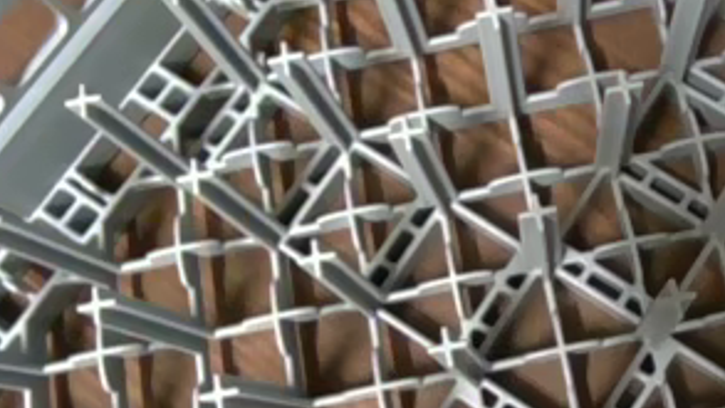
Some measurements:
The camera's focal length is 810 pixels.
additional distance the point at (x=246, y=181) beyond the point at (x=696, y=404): 7 centimeters
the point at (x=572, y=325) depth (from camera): 33 centimeters
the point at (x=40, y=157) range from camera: 38 centimeters
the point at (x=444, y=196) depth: 34 centimeters
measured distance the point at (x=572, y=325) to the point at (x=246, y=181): 16 centimeters
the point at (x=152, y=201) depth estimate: 39 centimeters
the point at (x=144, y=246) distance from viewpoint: 39 centimeters
